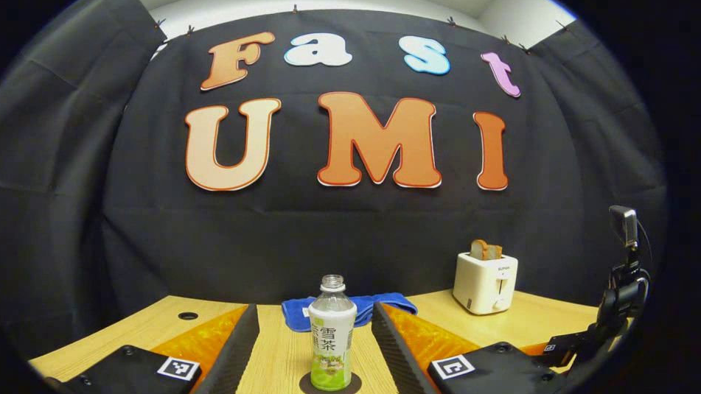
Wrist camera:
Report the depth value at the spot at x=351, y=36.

69.4 centimeters

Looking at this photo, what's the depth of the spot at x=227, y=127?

60.0 centimeters

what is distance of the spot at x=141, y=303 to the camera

48.2 centimeters

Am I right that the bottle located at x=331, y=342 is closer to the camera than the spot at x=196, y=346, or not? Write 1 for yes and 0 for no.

0

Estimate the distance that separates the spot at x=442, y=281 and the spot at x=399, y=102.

64.8 centimeters

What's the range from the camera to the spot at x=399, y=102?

65.7 centimeters

